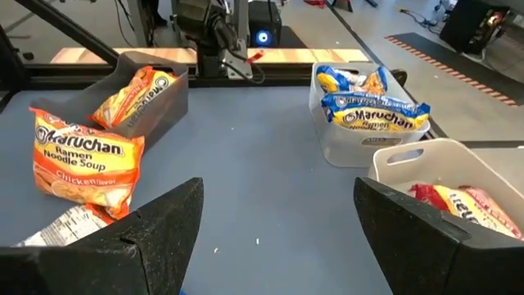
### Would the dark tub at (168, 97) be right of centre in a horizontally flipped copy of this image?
yes

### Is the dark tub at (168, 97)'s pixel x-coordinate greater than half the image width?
no

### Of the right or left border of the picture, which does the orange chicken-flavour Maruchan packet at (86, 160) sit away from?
right

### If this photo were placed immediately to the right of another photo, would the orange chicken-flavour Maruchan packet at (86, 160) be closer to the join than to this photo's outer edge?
yes

